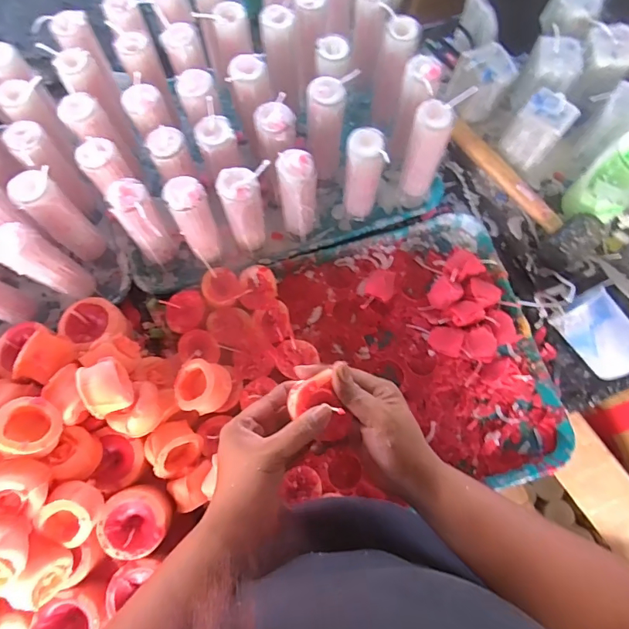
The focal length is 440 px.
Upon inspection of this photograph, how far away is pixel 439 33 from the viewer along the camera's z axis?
2.207ft

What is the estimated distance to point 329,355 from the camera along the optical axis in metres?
0.573

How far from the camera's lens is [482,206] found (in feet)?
2.074

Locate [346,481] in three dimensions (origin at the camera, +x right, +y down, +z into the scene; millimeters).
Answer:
(38, 198, 521)

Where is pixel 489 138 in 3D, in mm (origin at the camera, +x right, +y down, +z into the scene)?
(261, -262, 652)

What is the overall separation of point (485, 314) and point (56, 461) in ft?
1.670

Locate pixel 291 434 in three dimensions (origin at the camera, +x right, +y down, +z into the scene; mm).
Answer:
(-17, 90, 328)

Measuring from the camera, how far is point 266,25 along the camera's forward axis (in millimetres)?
518

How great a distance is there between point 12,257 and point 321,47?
0.400 metres

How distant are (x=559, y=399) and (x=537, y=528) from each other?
280 millimetres

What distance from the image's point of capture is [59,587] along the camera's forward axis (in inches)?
16.72

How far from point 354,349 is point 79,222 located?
366 mm

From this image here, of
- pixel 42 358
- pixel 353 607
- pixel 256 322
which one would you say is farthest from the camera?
pixel 256 322

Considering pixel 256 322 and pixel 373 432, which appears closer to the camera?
pixel 373 432

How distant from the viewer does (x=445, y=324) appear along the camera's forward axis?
0.552 meters

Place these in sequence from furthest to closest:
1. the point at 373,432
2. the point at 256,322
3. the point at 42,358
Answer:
the point at 256,322 > the point at 42,358 > the point at 373,432

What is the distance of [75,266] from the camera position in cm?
51.3

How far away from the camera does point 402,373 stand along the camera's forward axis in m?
0.562

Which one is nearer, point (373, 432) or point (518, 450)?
point (373, 432)

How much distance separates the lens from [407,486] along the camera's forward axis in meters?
0.339

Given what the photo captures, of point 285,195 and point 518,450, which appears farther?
point 518,450

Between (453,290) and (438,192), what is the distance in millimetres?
158

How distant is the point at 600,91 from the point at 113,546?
2.667 feet
